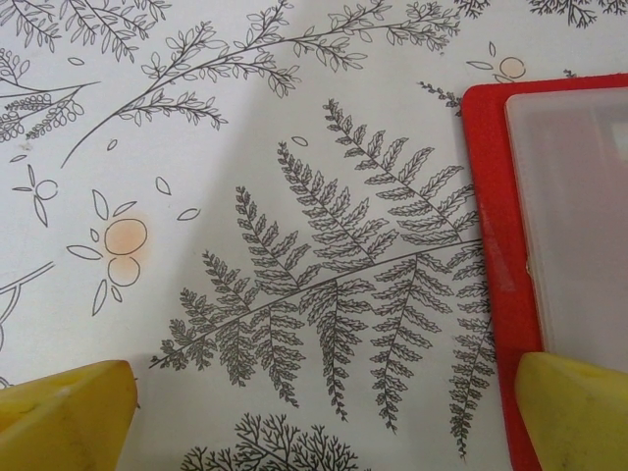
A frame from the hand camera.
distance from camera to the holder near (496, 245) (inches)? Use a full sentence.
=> The holder near (496, 245) lies at roughly 4.0 inches from the camera.
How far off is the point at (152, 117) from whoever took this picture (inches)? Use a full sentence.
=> Relative to the camera, the point at (152, 117) sits at a depth of 4.7 inches.
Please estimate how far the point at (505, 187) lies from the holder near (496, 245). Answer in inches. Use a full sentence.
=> The segment joining the point at (505, 187) and the holder near (496, 245) has a length of 0.6 inches.
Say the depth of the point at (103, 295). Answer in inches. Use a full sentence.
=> The camera sees the point at (103, 295) at a depth of 4.2 inches.
